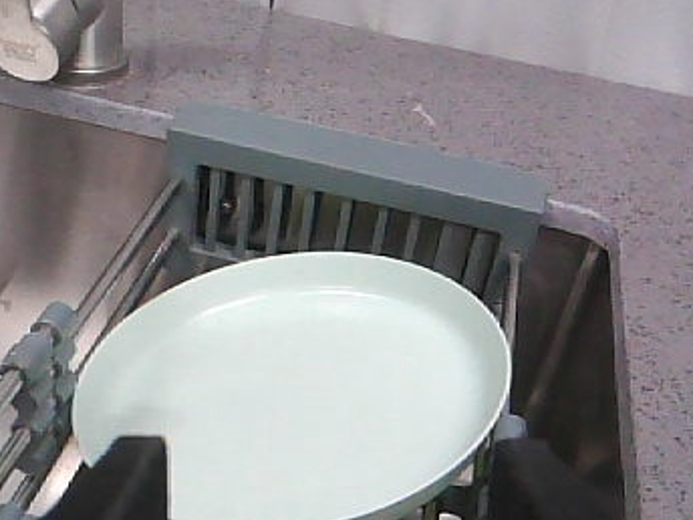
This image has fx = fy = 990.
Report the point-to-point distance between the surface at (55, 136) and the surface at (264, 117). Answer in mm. 112 millimeters.
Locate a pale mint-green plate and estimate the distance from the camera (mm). (299, 385), 440 millimeters
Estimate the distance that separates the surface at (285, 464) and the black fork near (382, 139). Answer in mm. Not in view.
